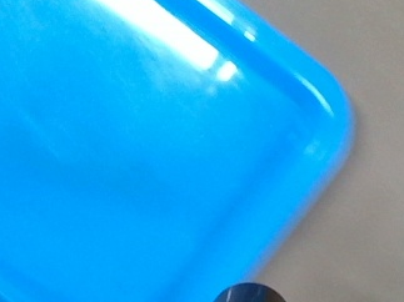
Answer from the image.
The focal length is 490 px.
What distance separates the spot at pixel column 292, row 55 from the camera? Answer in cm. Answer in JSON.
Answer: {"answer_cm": 25.9}
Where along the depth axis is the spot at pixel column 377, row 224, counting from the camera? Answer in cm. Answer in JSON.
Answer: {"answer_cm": 28.5}
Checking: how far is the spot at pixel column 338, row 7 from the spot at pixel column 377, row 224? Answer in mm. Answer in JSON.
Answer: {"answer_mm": 132}
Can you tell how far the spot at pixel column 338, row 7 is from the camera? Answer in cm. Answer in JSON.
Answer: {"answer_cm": 28.3}
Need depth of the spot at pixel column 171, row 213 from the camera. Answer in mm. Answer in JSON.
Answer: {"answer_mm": 308}
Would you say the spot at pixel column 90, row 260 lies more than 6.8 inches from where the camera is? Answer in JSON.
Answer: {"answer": true}
